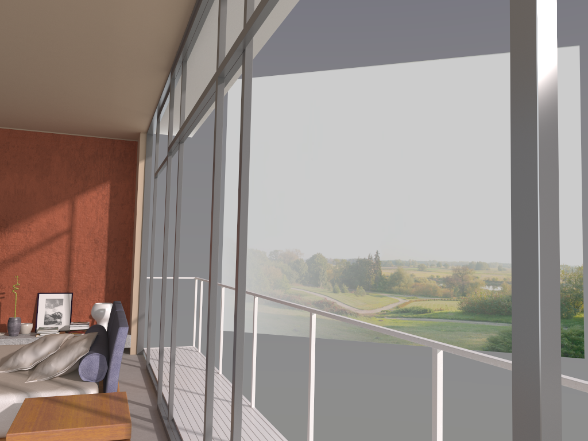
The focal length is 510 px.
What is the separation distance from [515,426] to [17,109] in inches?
273

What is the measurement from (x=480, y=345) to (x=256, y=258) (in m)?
10.8

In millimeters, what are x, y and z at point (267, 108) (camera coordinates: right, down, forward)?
(-1300, -5584, 25328)

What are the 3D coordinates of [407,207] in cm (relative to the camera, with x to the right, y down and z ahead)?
(507, -60, 2275)

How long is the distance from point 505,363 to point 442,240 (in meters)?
21.2

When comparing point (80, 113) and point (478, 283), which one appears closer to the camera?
point (80, 113)

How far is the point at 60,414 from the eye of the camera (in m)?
2.69

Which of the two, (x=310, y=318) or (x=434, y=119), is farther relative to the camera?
(x=434, y=119)

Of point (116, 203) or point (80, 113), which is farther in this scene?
point (116, 203)

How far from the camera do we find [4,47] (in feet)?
14.4

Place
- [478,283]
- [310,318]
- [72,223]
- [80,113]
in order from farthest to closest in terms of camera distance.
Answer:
[478,283], [72,223], [80,113], [310,318]

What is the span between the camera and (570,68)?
21014 millimetres

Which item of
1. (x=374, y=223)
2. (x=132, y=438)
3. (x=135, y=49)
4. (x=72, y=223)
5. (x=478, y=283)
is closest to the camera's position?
(x=132, y=438)

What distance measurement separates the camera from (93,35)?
410cm

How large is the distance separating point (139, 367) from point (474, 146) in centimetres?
1909

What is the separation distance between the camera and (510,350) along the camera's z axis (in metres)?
21.0

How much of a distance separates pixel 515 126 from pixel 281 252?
23.9m

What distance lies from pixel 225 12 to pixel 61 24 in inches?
73.1

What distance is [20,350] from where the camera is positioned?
378 centimetres

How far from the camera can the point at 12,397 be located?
119 inches

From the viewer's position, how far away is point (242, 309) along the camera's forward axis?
89.4 inches

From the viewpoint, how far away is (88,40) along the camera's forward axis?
419 cm

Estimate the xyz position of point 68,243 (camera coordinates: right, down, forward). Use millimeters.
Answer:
(-3308, 341, 7456)
